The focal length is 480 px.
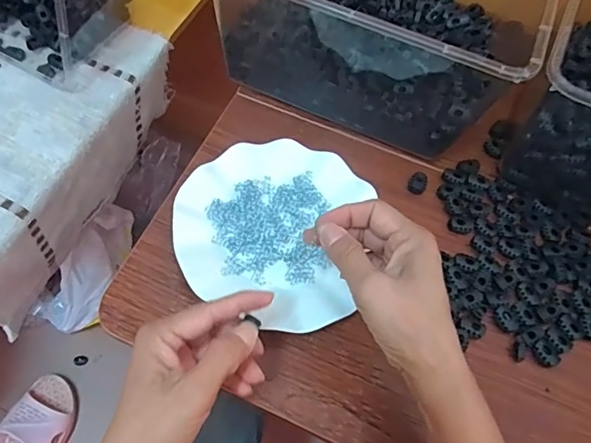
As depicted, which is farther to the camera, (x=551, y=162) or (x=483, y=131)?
(x=483, y=131)

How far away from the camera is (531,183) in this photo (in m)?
0.489

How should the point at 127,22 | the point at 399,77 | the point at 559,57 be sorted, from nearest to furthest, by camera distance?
the point at 559,57, the point at 399,77, the point at 127,22

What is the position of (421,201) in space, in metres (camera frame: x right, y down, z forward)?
(0.123, -0.020, 0.481)

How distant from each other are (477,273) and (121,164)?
1.414ft

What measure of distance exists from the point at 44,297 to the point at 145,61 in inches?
20.15

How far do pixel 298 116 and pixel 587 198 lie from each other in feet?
0.947

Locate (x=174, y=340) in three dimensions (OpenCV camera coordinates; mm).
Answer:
(-76, 75, 294)

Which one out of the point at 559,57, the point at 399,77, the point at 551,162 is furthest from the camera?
the point at 399,77

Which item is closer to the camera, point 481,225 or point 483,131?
point 481,225

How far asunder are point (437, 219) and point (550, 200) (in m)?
0.112

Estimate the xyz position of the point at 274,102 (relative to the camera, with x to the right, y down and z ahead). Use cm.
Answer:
(-2.3, -12.9, 51.6)

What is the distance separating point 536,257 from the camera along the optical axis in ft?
1.481

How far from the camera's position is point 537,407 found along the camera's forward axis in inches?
15.49

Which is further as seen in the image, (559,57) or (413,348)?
(559,57)

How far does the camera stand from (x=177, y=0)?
611 millimetres

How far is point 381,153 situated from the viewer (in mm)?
506

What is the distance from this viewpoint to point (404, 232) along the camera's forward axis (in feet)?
1.054

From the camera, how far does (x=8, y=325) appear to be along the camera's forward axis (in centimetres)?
48.0

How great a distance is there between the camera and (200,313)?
0.304 m

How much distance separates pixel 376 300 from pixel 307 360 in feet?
0.393

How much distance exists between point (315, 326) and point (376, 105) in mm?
229

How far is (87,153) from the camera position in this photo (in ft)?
1.625
